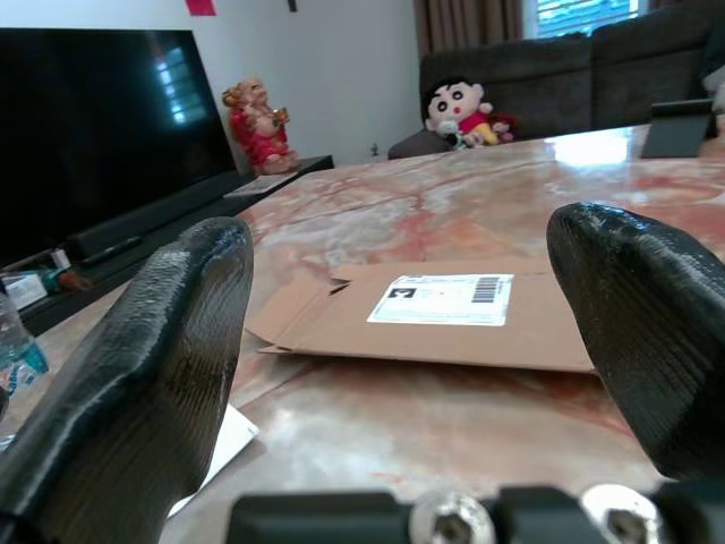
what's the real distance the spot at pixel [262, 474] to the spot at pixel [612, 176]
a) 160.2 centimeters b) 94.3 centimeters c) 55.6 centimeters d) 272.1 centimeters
c)

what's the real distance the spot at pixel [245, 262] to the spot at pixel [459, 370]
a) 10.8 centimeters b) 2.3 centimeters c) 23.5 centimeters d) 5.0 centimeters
c)

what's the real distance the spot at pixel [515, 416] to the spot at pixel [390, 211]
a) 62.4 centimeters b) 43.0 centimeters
b)

